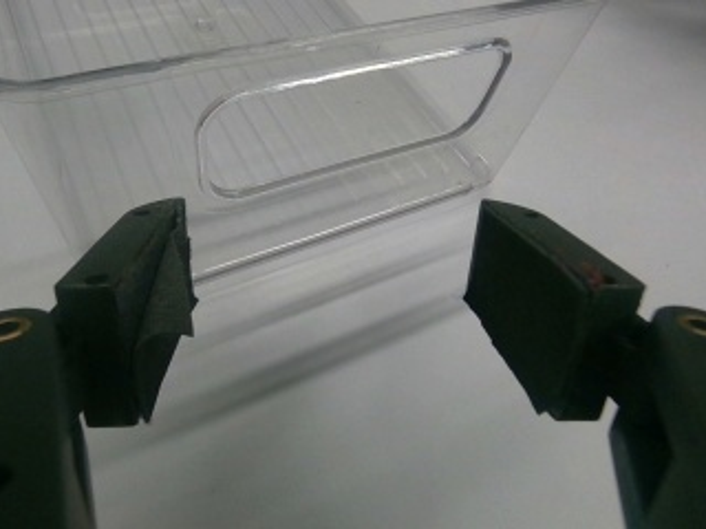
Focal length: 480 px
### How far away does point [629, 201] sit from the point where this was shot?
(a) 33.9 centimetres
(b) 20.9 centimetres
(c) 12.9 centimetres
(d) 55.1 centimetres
b

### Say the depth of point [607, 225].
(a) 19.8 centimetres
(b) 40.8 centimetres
a

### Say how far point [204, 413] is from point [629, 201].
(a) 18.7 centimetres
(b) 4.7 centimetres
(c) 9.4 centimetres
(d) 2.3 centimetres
a

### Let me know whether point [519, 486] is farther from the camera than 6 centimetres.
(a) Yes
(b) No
a

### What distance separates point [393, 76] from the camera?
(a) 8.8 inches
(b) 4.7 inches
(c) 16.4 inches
a

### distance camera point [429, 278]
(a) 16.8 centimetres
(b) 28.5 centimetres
a

